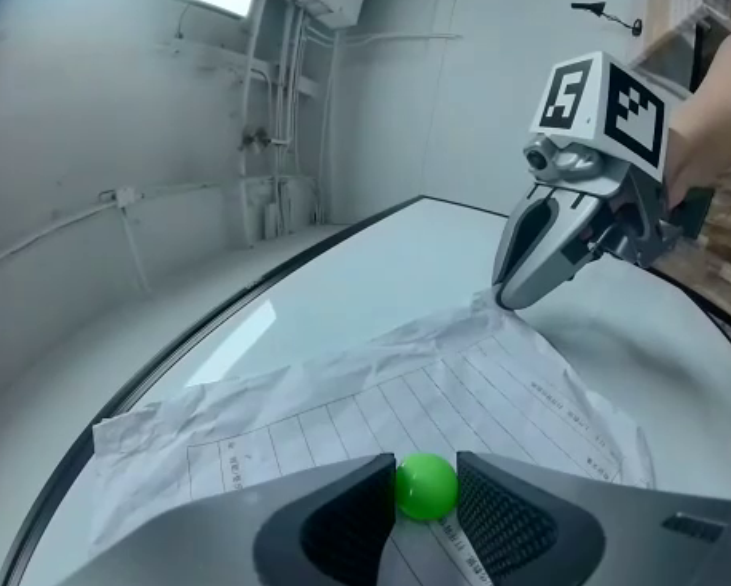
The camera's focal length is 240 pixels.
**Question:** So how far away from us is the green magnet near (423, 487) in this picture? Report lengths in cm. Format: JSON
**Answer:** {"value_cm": 8.4}

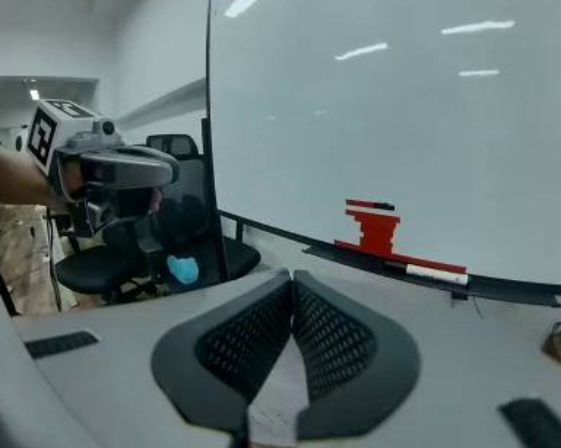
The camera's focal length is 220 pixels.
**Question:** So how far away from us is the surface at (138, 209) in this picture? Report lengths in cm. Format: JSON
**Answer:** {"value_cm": 26.5}

